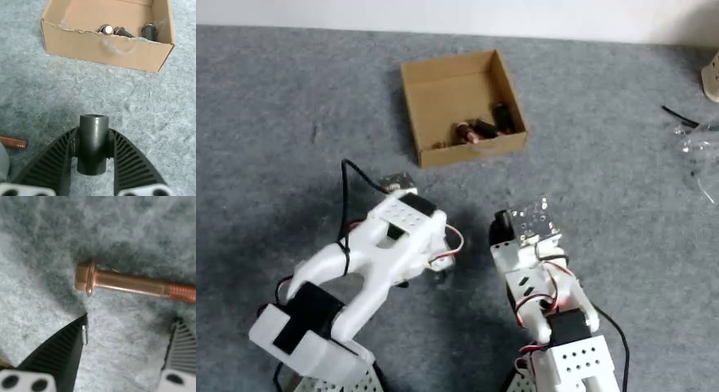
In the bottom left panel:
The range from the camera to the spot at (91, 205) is 86 mm.
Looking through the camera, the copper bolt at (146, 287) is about 98 mm away.
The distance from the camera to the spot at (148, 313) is 111 mm.
